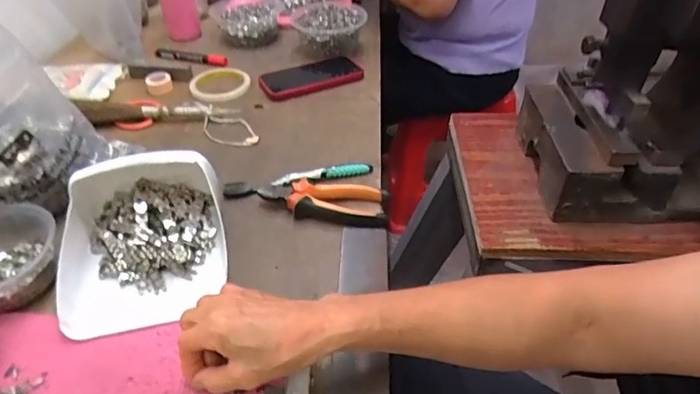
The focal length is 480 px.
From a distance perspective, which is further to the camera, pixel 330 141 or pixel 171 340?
pixel 330 141

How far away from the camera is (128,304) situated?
45.7 cm

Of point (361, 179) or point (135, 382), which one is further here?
point (361, 179)

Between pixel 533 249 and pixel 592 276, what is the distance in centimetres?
19.0

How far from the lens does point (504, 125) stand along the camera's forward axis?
753 mm

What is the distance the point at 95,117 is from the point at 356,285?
47.2 cm

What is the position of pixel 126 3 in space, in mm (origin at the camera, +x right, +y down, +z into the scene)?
(-387, -335, 826)

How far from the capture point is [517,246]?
1.863 ft

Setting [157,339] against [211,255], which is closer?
[157,339]

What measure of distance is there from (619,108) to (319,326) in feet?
1.496

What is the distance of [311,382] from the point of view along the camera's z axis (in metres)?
0.404

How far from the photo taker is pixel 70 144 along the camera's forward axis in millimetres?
542

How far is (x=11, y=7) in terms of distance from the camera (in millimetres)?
842

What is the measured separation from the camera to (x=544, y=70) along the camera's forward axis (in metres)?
2.218

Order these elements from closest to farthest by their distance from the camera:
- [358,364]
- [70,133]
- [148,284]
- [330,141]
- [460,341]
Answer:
[460,341] < [358,364] < [148,284] < [70,133] < [330,141]

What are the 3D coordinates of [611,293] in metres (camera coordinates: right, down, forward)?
(0.192, 0.071, 0.350)

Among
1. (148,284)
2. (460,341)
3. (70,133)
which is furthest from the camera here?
(70,133)

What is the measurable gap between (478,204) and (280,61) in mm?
467

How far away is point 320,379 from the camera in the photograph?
1.331 feet

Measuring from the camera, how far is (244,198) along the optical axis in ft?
1.891

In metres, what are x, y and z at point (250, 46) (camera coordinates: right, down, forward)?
(-0.187, -0.285, 0.899)

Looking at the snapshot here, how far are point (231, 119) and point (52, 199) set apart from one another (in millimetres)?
262
